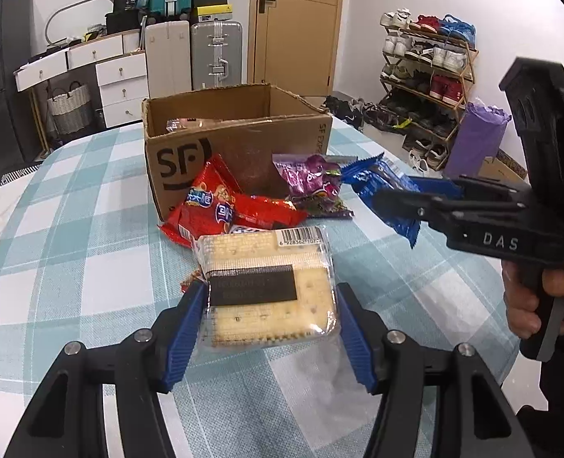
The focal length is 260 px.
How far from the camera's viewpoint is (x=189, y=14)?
1396 mm

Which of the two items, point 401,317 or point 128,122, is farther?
point 128,122

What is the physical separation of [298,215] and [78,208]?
37.7 centimetres

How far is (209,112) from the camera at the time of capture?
0.425m

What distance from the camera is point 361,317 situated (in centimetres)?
9.1

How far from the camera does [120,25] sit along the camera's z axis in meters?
1.181

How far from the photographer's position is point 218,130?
27.7 centimetres

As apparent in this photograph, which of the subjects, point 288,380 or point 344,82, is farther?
point 344,82

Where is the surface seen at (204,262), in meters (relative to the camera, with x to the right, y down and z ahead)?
(-0.038, 0.017, 0.122)

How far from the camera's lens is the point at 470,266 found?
1.056 ft

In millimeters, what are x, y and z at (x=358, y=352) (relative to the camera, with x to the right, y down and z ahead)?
(28, 44, 81)

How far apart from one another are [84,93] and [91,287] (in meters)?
2.224

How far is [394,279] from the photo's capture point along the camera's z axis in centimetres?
29.8

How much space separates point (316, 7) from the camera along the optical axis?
2.326 m

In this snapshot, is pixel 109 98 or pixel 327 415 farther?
pixel 109 98

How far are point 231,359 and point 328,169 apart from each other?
26.7cm

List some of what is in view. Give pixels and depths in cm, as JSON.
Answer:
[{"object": "open cardboard box", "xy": [236, 142], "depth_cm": 29.9}, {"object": "purple packet", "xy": [313, 180], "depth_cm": 33.3}, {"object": "red packet", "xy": [215, 205], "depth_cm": 28.6}, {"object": "shoe rack", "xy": [427, 72], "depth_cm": 169.8}, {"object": "teal checked cloth", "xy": [70, 250], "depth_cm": 27.4}]

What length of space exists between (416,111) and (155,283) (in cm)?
243.3
